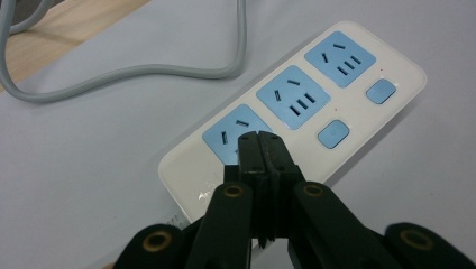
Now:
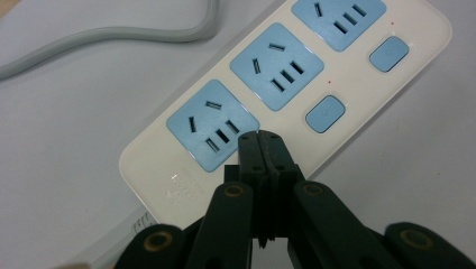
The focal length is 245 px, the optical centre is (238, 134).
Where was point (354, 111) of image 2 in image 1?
[356, 132]
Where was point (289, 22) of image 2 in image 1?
[302, 65]
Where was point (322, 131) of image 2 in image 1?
[332, 147]
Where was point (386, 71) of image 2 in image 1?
[380, 103]
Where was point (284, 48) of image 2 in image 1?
[299, 83]
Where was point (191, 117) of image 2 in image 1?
[223, 132]
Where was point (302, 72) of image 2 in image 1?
[314, 101]
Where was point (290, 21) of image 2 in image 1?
[303, 65]
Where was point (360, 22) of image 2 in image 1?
[357, 68]
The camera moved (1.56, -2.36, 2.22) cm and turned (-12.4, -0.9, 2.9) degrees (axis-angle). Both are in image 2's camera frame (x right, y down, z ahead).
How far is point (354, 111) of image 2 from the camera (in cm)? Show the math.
Same point in image 1: (356, 132)
Lens distortion: small
Without the rotation = (356, 132) rotated by (12.4, 0.9, -2.9) degrees = (363, 71)
Disparity in y = 71 - 111 = -40 px
Pixels from centre = 71 - 134 = -63 px
Depth = (focal length * move down - pixels from centre * move ahead) / disparity = (245 * (-2.36) - (-63) * 2.22) / (-40) = (-578.2 - (-139.86)) / (-40) = -438.34 / (-40) = 11.0 cm
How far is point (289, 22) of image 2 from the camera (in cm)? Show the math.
Same point in image 1: (302, 65)
Lens distortion: small
Without the rotation = (302, 65) rotated by (12.4, 0.9, -2.9) degrees = (307, -1)
Disparity in y = -1 - 22 = -23 px
Pixels from centre = -1 - 134 = -135 px
Depth = (focal length * move down - pixels from centre * move ahead) / disparity = (245 * (-2.36) - (-135) * 2.22) / (-23) = (-578.2 - (-299.7)) / (-23) = -278.5 / (-23) = 12.1 cm
